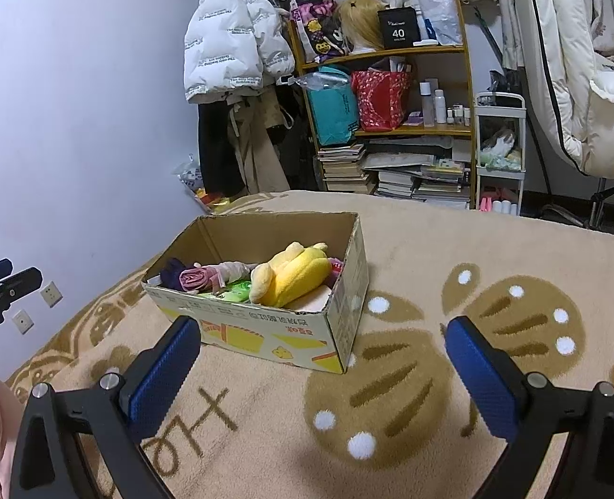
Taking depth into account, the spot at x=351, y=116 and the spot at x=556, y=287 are 100.1 cm apart.
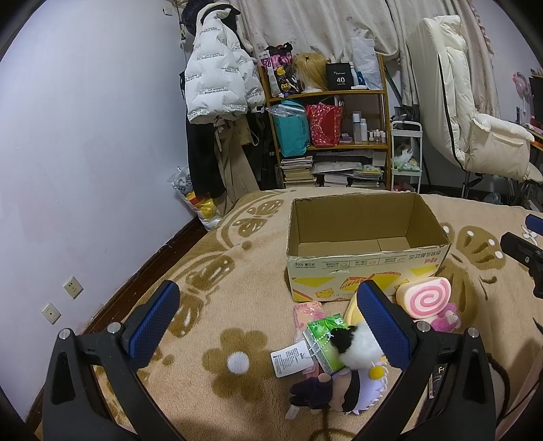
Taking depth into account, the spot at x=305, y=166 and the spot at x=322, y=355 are 112.5 cm apart.
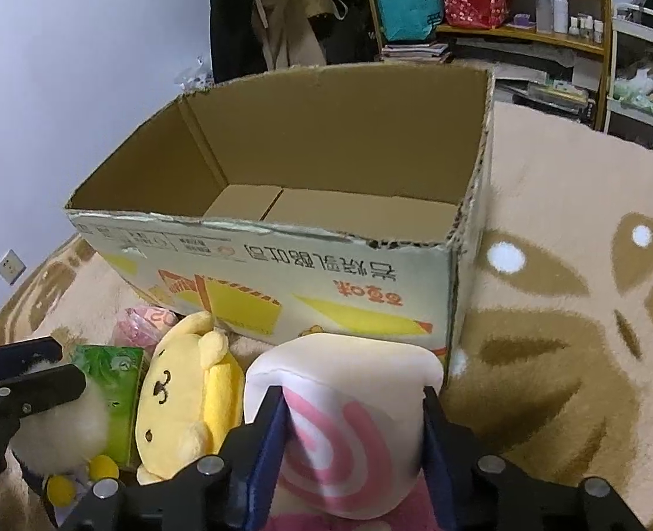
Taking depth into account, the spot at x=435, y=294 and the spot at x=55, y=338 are 34.2 cm apart.
